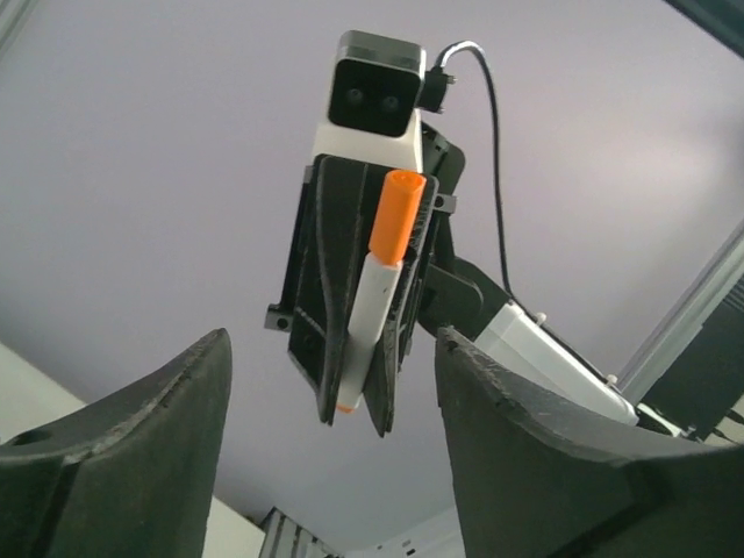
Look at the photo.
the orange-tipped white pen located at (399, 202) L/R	Right.
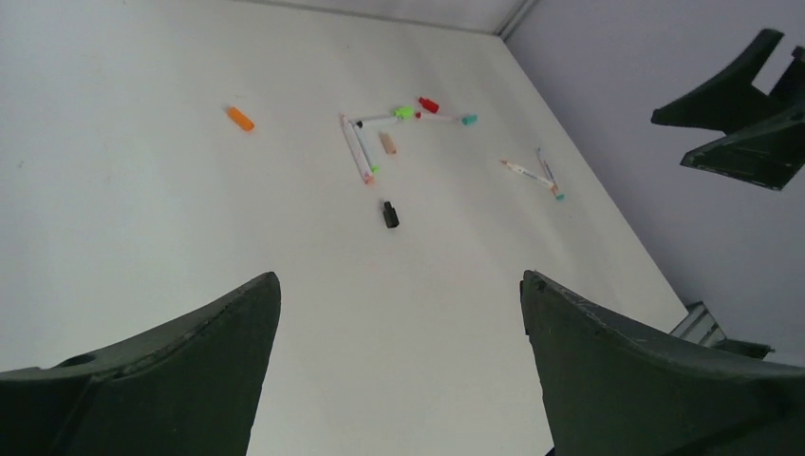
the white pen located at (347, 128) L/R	Left.
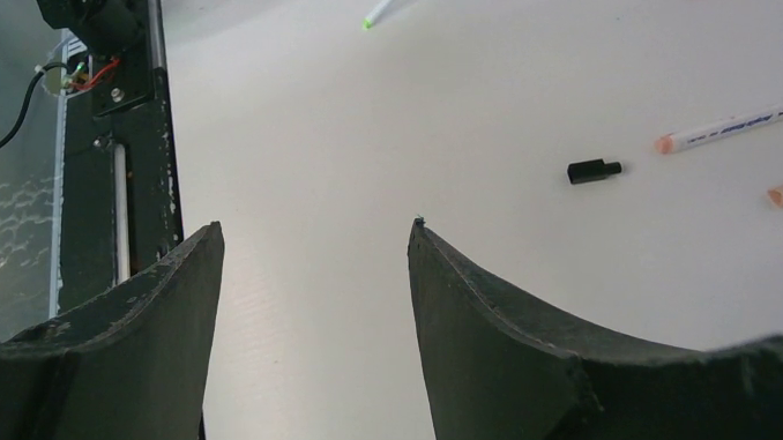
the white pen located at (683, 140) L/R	Right.
